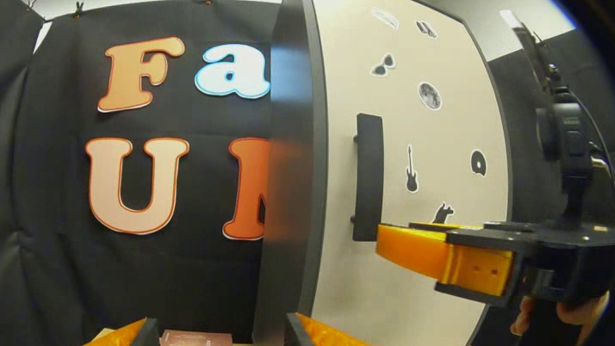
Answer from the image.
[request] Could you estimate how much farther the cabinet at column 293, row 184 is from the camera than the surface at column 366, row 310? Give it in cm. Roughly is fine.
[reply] 10 cm
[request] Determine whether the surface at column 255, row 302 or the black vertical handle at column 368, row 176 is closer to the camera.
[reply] The black vertical handle at column 368, row 176
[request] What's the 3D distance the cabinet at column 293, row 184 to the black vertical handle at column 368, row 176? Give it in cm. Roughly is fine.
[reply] 14 cm
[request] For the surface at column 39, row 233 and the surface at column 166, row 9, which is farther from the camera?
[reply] The surface at column 166, row 9
